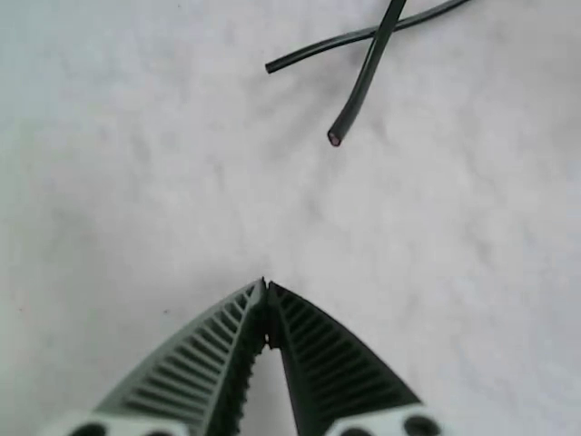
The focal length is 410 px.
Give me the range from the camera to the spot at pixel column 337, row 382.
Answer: Estimated at 9.0cm.
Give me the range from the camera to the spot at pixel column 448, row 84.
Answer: Estimated at 12.9cm.
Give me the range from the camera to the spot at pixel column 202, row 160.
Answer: Estimated at 14.0cm.
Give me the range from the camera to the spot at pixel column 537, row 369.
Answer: Estimated at 12.0cm.
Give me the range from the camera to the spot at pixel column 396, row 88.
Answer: Estimated at 13.1cm.
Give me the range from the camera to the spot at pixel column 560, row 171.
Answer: Estimated at 12.3cm.
